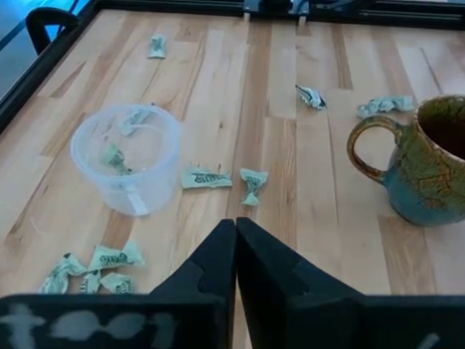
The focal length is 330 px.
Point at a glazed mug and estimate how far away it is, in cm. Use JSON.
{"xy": [458, 167], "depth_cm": 26.0}
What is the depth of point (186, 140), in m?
0.430
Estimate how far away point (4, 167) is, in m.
0.404
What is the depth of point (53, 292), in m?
0.300
